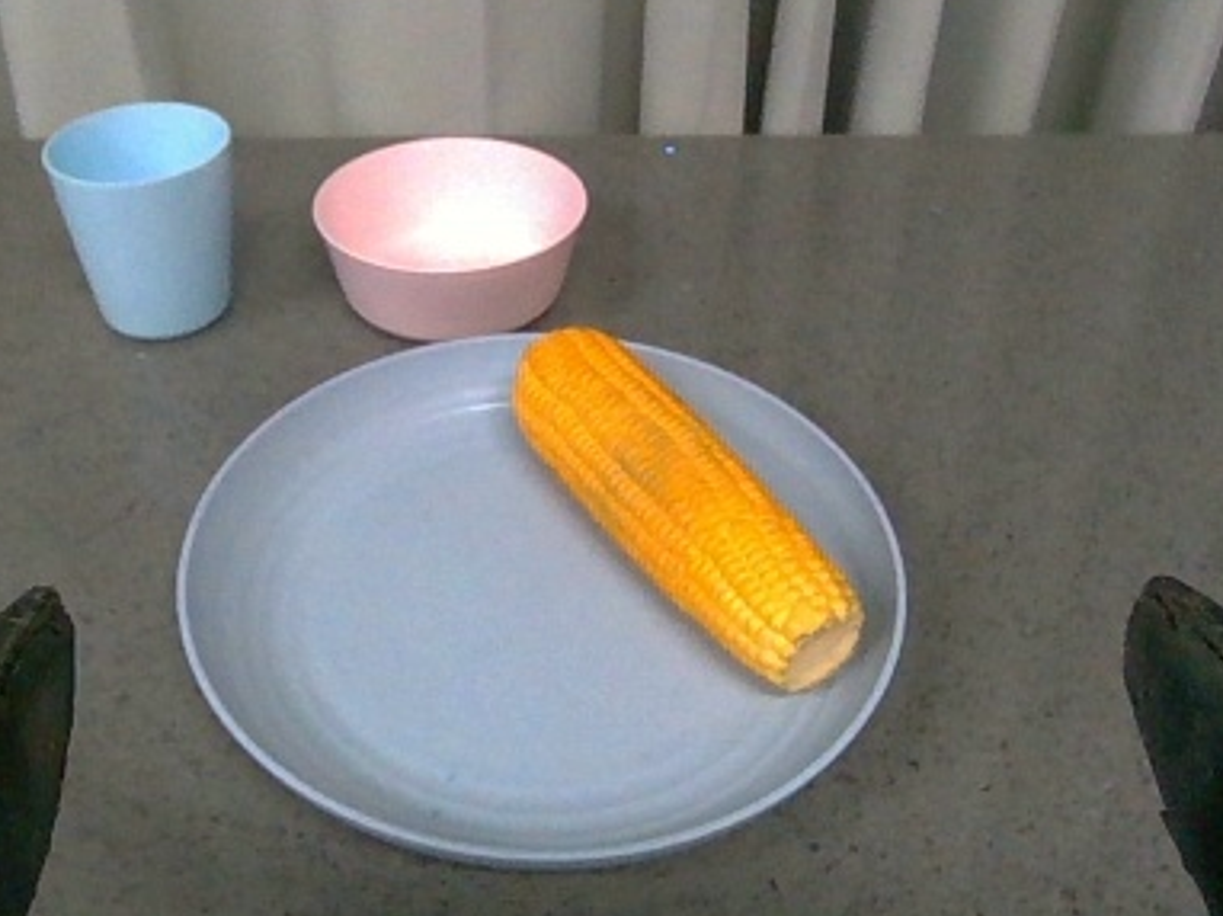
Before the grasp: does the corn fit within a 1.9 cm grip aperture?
nope
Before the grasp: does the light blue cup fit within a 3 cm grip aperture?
nope
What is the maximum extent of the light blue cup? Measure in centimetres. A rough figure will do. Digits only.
11
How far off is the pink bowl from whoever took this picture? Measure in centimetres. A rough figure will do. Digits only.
62
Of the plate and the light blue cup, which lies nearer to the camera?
plate
